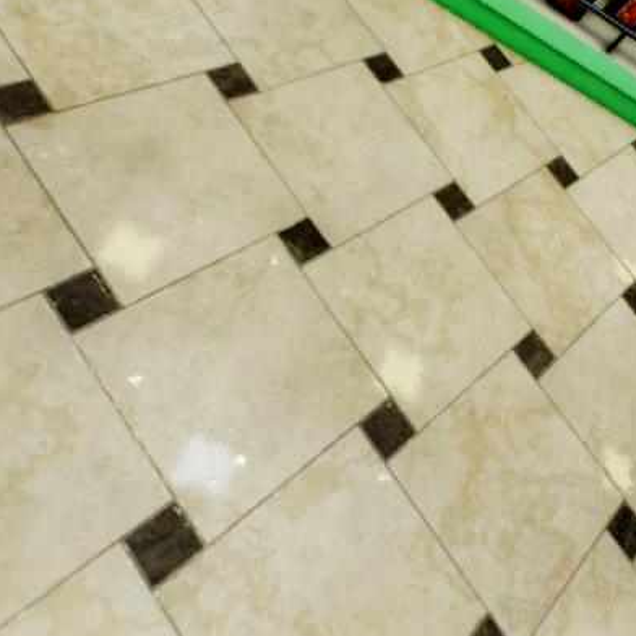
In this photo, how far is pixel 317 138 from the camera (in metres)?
1.26

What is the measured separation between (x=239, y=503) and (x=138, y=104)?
85cm

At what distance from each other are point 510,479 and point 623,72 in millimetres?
1343

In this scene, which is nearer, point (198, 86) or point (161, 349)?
point (161, 349)

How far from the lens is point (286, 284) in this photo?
112 centimetres

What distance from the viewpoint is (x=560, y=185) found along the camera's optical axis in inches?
57.4

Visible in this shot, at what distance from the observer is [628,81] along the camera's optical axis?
5.00ft

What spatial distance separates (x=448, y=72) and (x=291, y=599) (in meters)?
1.40

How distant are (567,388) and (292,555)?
0.75 metres

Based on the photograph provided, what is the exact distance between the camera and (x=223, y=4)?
1.31m

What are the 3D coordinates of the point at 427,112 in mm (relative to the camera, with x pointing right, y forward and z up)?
(313, 1396, 585)

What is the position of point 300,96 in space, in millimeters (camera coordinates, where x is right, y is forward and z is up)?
(-38, 1289, 567)

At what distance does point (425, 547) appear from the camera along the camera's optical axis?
1026 millimetres

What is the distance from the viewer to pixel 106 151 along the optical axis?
3.62 feet

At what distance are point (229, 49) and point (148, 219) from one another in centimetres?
52

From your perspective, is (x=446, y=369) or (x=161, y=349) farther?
(x=446, y=369)

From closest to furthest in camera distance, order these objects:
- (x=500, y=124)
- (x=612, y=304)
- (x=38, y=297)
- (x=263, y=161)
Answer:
(x=38, y=297) → (x=263, y=161) → (x=612, y=304) → (x=500, y=124)

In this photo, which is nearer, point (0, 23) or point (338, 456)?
point (338, 456)

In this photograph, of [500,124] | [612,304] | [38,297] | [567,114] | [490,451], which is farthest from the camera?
[567,114]

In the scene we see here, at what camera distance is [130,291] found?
1.03 m

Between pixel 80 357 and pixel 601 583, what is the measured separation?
3.74 ft

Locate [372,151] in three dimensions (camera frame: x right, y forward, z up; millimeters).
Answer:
(144, 1296, 432)

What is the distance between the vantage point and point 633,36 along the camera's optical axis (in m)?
1.42
